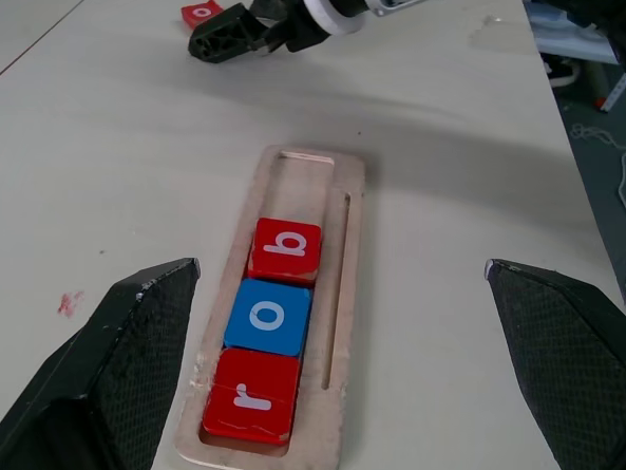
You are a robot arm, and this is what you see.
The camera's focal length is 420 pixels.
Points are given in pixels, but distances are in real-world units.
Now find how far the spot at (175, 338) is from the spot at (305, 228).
Approximately 121 mm

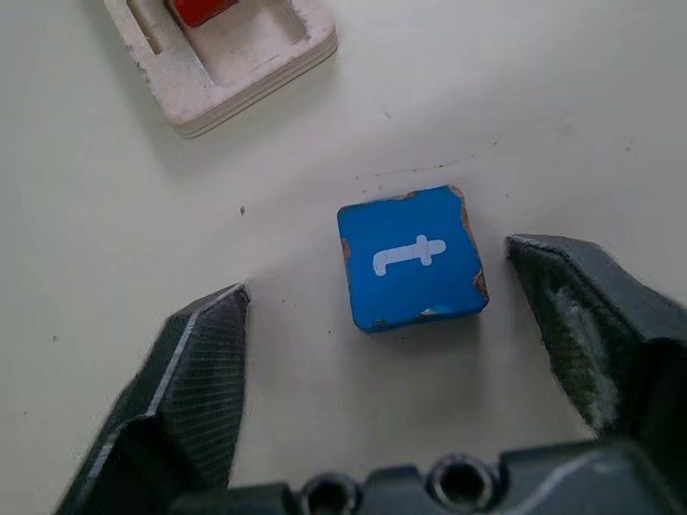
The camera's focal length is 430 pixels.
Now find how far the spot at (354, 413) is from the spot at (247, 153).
Approximately 77 mm

